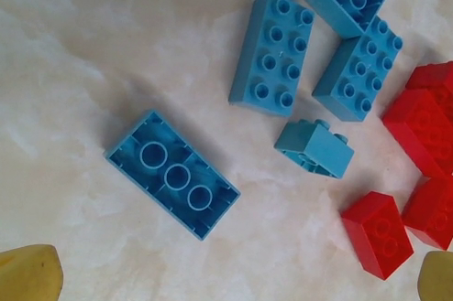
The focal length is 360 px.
**If this photo were mirrored horizontally, on which side of the light blue brick at pixel x=322, y=152 would the gripper appear, right or left?**
right

**Which direction, left or right, do you sweep the light blue brick at pixel x=322, y=152 to get it farther from the gripper, as the camera sees it?**
right

**Hand placement for shoving the red lego at pixel x=373, y=223 away from the gripper: right or left side of it, from the camera's view?**
left

